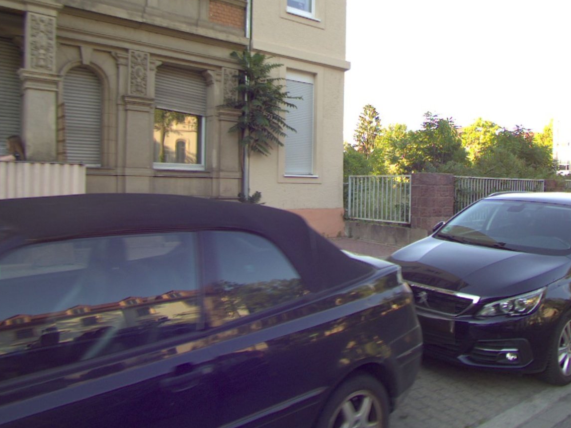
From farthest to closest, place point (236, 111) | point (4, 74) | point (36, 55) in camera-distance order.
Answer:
1. point (236, 111)
2. point (4, 74)
3. point (36, 55)

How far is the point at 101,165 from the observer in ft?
31.2

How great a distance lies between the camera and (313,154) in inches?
480

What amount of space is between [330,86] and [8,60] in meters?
6.93

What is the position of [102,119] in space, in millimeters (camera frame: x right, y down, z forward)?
(-3462, -1728, 9499)

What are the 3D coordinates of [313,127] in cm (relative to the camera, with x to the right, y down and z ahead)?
(71, -207, 1212)

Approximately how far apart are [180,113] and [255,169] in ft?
6.60

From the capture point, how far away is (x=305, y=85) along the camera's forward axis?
12.0 meters

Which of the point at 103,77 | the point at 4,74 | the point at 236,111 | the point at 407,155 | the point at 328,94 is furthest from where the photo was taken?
the point at 407,155

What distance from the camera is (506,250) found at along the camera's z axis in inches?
166

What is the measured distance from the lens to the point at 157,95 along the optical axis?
10.2 meters

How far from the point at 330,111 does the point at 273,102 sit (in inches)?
70.3

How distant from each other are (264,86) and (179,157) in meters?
2.42

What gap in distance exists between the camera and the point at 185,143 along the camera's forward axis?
434 inches

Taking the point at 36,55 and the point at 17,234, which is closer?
the point at 17,234

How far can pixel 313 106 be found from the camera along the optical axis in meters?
12.1

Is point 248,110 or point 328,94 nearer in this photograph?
point 248,110

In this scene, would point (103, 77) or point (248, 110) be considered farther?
point (248, 110)

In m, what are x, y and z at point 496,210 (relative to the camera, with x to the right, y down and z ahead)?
(2.52, -0.04, 5.77)

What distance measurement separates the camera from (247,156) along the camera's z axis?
35.8 feet

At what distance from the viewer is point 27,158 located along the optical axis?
7.53 m

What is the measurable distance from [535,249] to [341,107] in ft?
28.6

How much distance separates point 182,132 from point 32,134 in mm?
3843
